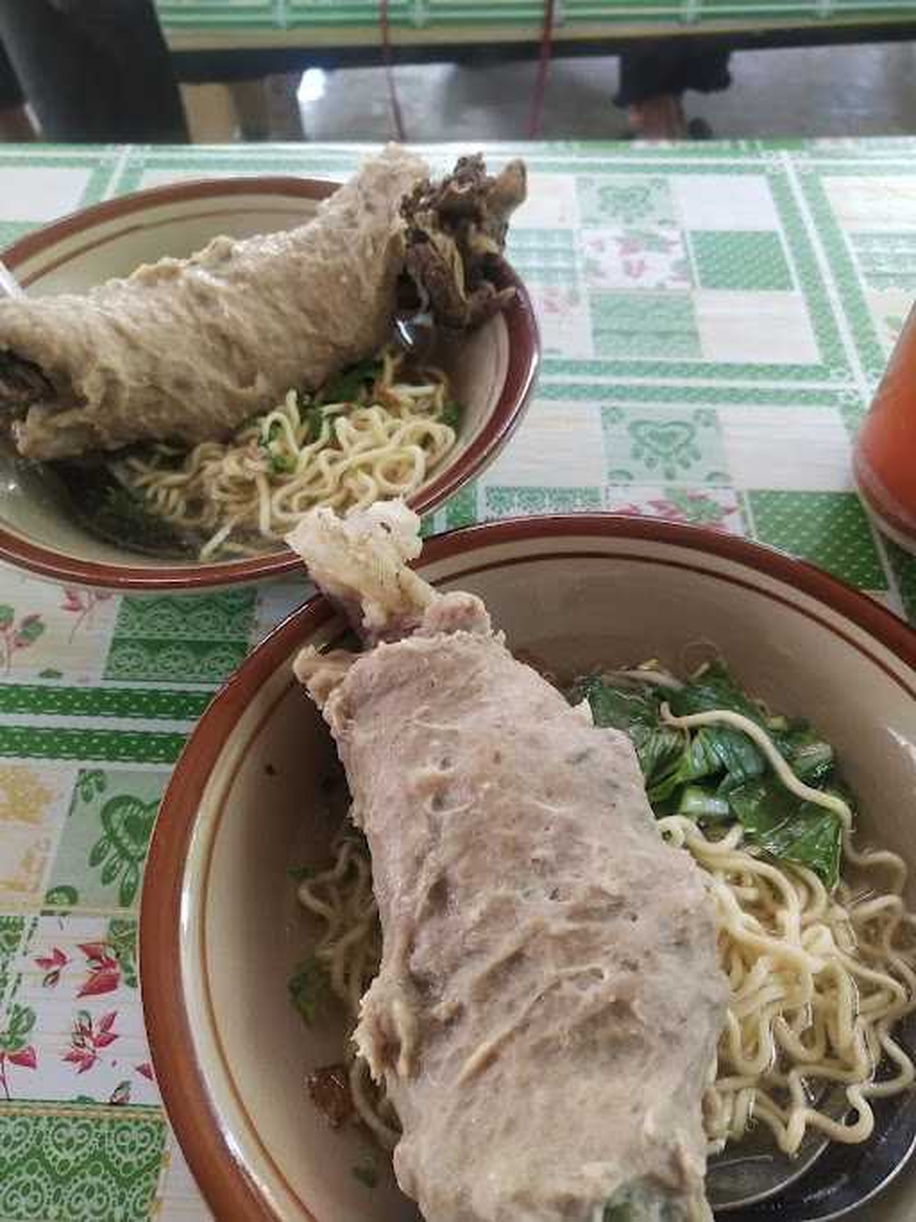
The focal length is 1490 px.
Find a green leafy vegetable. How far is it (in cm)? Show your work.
Location: (725, 766)
Endpoints: (589, 677), (839, 838)
Apparent size = √((839 − 589)² + (838 − 677)²) = 297 px
True size ≈ 7.3 cm
Depth = focal length × true size / apparent size = 1490 × 7.3 / 297 = 36.6 cm
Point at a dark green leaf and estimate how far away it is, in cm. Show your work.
Location: (789, 827)
Endpoints: (732, 789), (838, 863)
Apparent size = √((838 − 732)² + (863 − 789)²) = 129 px
True size ≈ 3.1 cm
Depth = focal length × true size / apparent size = 1490 × 3.1 / 129 = 35.8 cm
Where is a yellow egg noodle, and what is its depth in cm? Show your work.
Location: (301, 462)
Endpoints: (151, 512), (444, 412)
Apparent size = √((444 − 151)² + (512 − 412)²) = 310 px
True size ≈ 9.3 cm
Depth = focal length × true size / apparent size = 1490 × 9.3 / 310 = 44.7 cm
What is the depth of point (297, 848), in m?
0.357
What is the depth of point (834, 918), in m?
0.353
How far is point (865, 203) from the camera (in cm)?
54.5
